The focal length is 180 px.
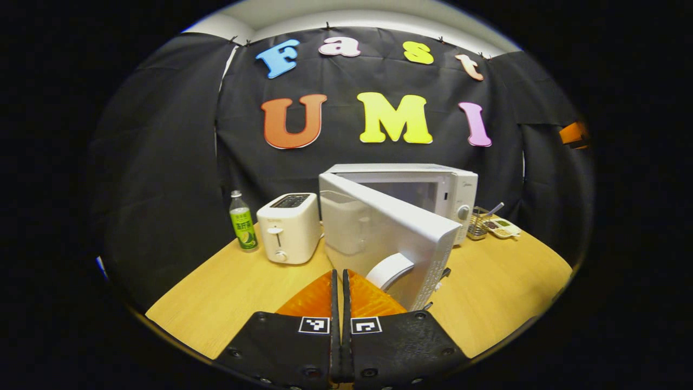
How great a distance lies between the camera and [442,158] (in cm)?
69.5

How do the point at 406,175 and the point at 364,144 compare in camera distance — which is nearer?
the point at 406,175

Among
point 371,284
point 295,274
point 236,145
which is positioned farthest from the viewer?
point 236,145

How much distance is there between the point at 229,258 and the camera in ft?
1.24

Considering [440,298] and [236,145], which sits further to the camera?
[236,145]

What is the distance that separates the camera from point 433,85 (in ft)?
2.05

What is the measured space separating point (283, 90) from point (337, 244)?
0.79m

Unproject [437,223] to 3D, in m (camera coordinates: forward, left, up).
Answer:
(0.120, -0.071, -0.023)

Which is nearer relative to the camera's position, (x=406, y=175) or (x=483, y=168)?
(x=406, y=175)

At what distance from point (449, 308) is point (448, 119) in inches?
33.81

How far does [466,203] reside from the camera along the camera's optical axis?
372 mm

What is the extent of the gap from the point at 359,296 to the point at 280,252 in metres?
0.33

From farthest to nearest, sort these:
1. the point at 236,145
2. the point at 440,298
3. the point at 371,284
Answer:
the point at 236,145 → the point at 440,298 → the point at 371,284

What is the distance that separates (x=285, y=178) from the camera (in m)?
0.70

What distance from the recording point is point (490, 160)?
0.67 meters

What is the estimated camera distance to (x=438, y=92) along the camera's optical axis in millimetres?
629

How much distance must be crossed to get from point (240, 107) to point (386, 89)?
69.5cm

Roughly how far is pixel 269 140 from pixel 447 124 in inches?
32.63

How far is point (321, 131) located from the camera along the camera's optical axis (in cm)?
69.1

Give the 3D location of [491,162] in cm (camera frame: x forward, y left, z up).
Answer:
(66.9, -78.7, 21.3)

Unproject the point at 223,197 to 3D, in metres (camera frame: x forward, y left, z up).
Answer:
(0.663, 0.564, 0.001)

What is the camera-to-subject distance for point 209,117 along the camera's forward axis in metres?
0.52

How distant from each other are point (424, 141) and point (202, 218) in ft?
3.54
